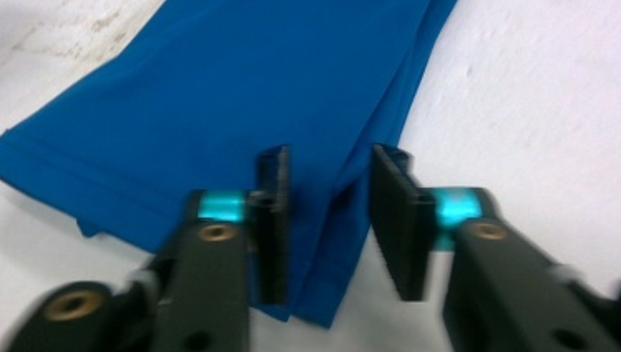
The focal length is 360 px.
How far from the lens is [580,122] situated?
0.126 m

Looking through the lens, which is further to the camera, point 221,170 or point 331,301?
point 221,170

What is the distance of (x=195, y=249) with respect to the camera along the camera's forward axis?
66mm

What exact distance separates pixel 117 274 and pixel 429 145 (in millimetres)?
124

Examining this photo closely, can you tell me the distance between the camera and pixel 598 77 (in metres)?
0.134

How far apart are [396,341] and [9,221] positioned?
0.586ft

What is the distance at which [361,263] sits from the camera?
109 mm

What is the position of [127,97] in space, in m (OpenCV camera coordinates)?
(-0.089, -0.038, 0.170)

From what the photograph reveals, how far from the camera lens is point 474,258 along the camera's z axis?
0.212 ft

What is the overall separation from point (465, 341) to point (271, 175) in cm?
5.4

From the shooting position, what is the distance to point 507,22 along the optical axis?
159 millimetres

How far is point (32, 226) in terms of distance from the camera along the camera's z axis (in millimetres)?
157

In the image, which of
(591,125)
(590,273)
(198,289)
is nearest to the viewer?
(198,289)

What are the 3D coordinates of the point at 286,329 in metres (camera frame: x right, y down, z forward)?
(-0.007, 0.045, 0.104)

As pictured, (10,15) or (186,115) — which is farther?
(10,15)

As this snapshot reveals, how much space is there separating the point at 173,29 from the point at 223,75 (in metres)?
0.058

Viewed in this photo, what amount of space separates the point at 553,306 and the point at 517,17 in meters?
0.147

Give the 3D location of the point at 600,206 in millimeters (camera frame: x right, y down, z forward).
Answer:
(85, 9, 110)

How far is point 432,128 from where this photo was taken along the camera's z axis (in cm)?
13.8

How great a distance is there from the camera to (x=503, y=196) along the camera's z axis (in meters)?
0.118

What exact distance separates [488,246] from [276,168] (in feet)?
0.165

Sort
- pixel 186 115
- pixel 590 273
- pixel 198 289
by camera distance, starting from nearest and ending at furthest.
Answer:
1. pixel 198 289
2. pixel 590 273
3. pixel 186 115
